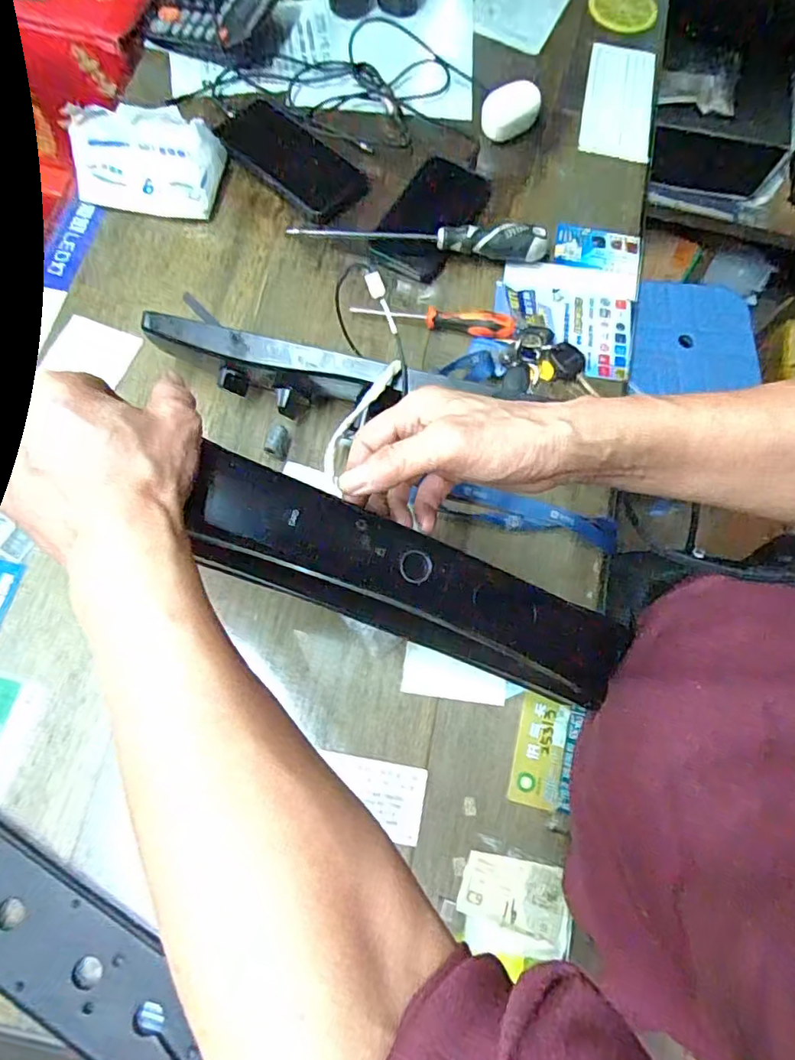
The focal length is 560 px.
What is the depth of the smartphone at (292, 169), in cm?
60.1
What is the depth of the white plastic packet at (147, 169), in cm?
56.5
